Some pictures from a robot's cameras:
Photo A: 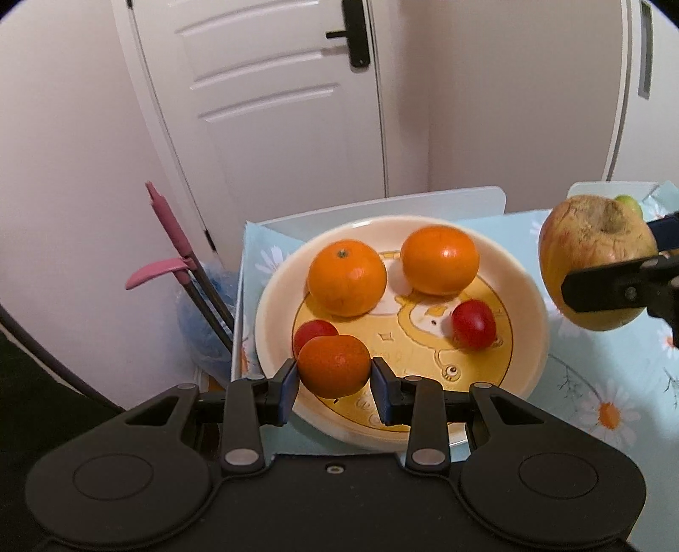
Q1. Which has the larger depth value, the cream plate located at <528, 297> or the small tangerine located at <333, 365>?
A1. The cream plate

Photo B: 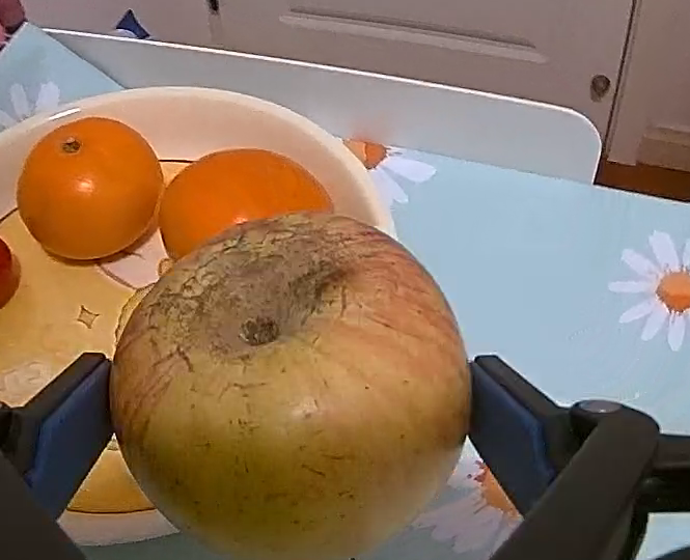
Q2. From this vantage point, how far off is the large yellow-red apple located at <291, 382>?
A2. Around 11.5 centimetres

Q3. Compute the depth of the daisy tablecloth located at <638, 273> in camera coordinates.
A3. Around 29.4 centimetres

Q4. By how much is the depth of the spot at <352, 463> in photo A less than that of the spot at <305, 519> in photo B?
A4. 5.7 centimetres

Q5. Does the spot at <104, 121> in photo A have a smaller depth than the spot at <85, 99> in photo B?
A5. No

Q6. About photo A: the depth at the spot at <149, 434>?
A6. Around 6.2 centimetres

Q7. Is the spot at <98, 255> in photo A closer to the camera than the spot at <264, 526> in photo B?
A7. No

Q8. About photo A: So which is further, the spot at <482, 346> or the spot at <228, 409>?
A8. The spot at <482, 346>

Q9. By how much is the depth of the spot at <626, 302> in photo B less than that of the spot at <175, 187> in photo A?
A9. 77.7 centimetres

